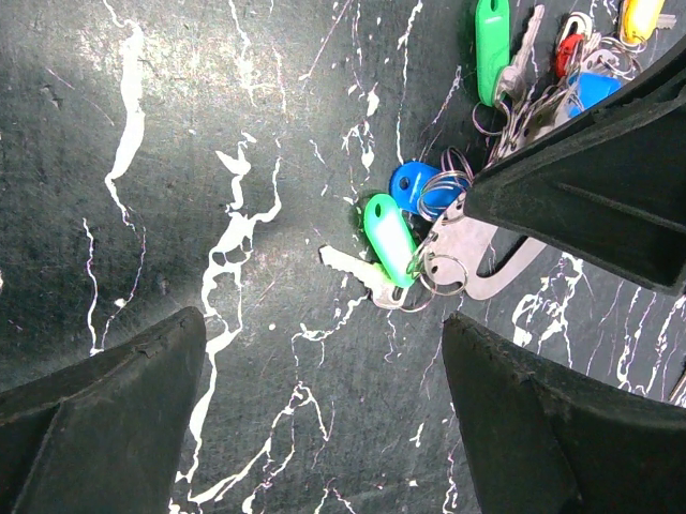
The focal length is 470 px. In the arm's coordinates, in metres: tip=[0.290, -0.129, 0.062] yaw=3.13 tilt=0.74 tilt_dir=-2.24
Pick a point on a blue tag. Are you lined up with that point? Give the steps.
Blue tag: pixel (412, 176)
Going straight down, the gripper lands at: (266, 273)
Error right in the picture ≈ 0.069 m
Error up in the picture ≈ 0.036 m
Picture right, in the arm's axes = (cos(yaw), sin(yaw)) = (cos(3.13), sin(3.13)) = (-1.000, 0.012)
Picture up, in the arm's axes = (-sin(yaw), cos(yaw)) = (-0.012, -1.000)
Move = error right × picture right + error up × picture up = 0.069 × (-1.000, 0.012) + 0.036 × (-0.012, -1.000) = (-0.069, -0.035) m
New position = tip + move = (0.290, -0.129) + (-0.069, -0.035) = (0.221, -0.164) m
Length of the move = √((-0.069)² + (-0.035)²) = 0.077 m
Lined up (within 0.02 m)? 0.077 ≥ 0.02, so no
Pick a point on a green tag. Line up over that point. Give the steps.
Green tag: pixel (386, 229)
Going straight down, the gripper lands at: (266, 273)
Error right in the picture ≈ 0.054 m
Error up in the picture ≈ 0.014 m
Picture right, in the arm's axes = (cos(yaw), sin(yaw)) = (cos(3.13), sin(3.13)) = (-1.000, 0.012)
Picture up, in the arm's axes = (-sin(yaw), cos(yaw)) = (-0.012, -1.000)
Move = error right × picture right + error up × picture up = 0.054 × (-1.000, 0.012) + 0.014 × (-0.012, -1.000) = (-0.054, -0.013) m
New position = tip + move = (0.290, -0.129) + (-0.054, -0.013) = (0.236, -0.142) m
Length of the move = √((-0.054)² + (-0.013)²) = 0.056 m
Lined up before moving (within 0.02 m)? 0.056 ≥ 0.02, so no
